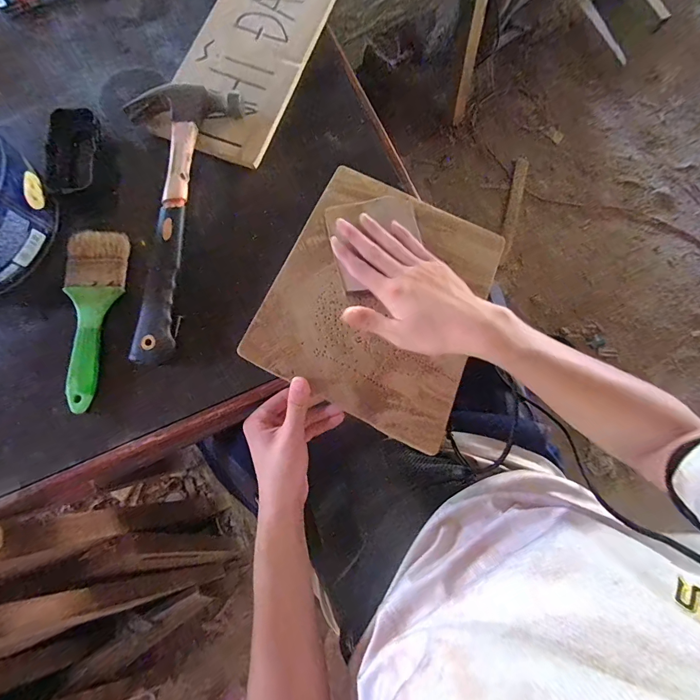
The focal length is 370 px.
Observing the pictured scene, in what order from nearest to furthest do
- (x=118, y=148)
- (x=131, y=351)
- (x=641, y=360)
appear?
(x=131, y=351) → (x=118, y=148) → (x=641, y=360)

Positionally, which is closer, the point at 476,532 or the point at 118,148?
the point at 476,532

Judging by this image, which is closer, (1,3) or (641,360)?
(1,3)

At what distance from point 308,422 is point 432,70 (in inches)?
49.53

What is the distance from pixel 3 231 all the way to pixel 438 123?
4.182ft

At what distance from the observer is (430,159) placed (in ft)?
4.272

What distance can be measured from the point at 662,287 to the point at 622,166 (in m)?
0.460

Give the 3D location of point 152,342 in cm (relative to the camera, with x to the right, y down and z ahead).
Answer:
(-20.9, -0.9, 39.4)

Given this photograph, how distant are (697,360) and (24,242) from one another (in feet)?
5.113

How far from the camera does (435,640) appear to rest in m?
0.296

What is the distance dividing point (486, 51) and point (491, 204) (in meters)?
0.445

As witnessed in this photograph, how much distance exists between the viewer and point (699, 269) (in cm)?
119.9

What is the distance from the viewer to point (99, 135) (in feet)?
1.428

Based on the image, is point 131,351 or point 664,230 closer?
point 131,351

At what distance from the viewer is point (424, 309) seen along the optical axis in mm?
366

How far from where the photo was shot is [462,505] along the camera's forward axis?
0.409 metres

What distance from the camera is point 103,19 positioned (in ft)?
1.559

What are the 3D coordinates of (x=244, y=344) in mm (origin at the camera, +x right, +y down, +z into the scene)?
(-111, -7, 394)

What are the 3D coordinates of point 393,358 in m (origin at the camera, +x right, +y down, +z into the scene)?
(0.047, 0.008, 0.405)

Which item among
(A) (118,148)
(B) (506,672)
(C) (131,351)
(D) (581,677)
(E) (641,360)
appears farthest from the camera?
(E) (641,360)

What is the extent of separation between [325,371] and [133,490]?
2.878 ft

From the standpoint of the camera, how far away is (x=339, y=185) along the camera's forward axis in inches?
17.13

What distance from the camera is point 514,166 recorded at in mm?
1288
